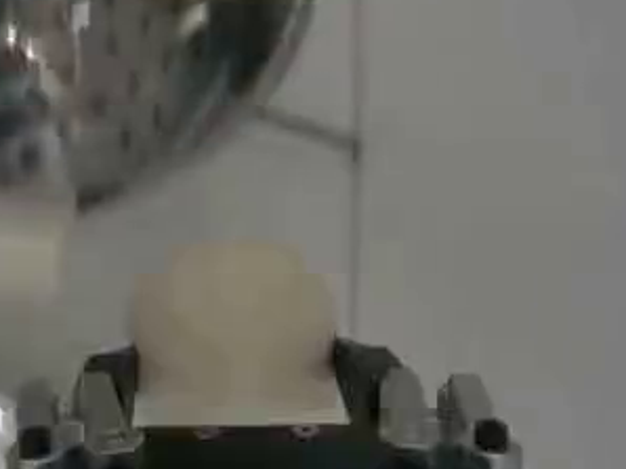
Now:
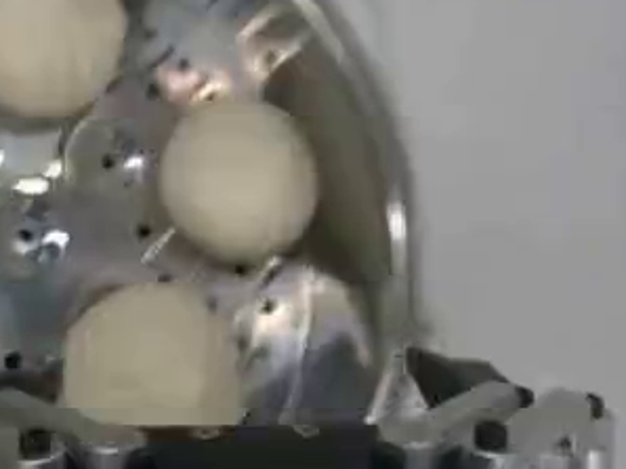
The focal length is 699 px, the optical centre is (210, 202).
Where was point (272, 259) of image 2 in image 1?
[199, 8]
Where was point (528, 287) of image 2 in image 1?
[441, 115]
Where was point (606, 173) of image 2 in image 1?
[519, 12]
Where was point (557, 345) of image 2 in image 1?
[455, 163]
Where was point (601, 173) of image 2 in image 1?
[516, 12]
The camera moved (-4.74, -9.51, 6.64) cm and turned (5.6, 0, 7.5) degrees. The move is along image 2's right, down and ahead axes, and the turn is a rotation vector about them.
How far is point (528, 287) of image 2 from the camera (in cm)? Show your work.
Same point in image 1: (441, 115)
Lens distortion: small
Without the rotation = (441, 115) rotated by (-5.6, 0, -7.5) degrees = (430, 155)
Shift in y = 155 - 287 = -132 px
Pixels from centre = 155 - 202 = -47 px
Depth = (focal length · move down - pixels from centre · move ahead) / shift = (699 · (-9.51) - (-47) · 6.64) / (-132) = (-6647.49 - (-312.08)) / (-132) = -6335.41 / (-132) = 48.0 cm
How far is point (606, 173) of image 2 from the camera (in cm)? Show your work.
Same point in image 1: (519, 12)
Lens distortion: small
Without the rotation = (519, 12) rotated by (-5.6, 0, -7.5) degrees = (489, 46)
Shift in y = 46 - 173 = -127 px
Pixels from centre = 46 - 202 = -156 px
Depth = (focal length · move down - pixels from centre · move ahead) / shift = (699 · (-9.51) - (-156) · 6.64) / (-127) = (-6647.49 - (-1035.84)) / (-127) = -5611.65 / (-127) = 44.2 cm
